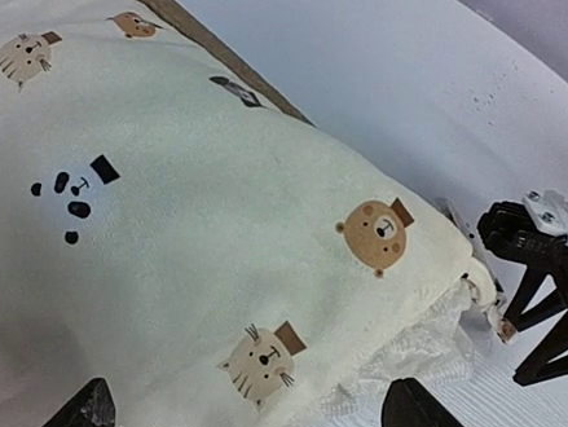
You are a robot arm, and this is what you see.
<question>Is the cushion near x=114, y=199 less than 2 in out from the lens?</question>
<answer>No</answer>
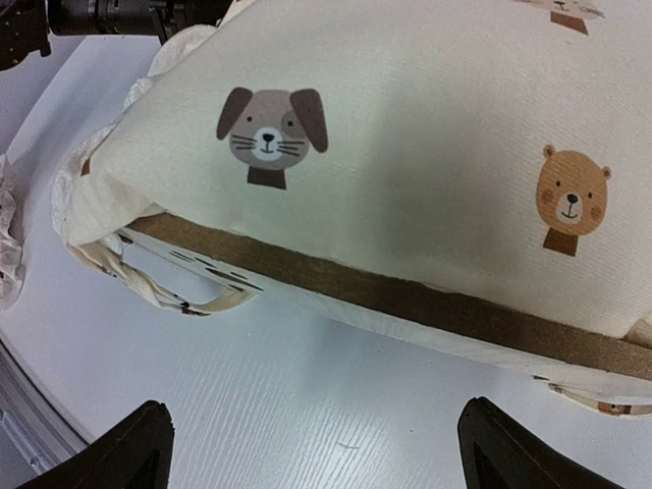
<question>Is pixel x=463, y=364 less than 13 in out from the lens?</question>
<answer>Yes</answer>
